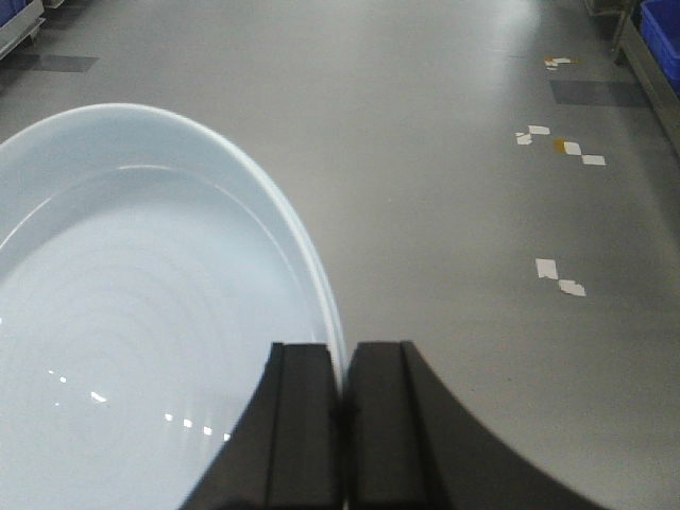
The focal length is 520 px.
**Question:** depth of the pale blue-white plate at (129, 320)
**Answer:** Around 16.0 centimeters

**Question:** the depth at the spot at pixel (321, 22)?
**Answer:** Around 251.8 centimeters

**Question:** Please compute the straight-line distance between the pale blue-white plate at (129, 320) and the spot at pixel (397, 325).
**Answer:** Around 114.0 centimeters

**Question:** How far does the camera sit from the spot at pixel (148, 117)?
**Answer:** Around 15.2 centimeters

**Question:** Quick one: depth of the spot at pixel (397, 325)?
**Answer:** Around 126.6 centimeters

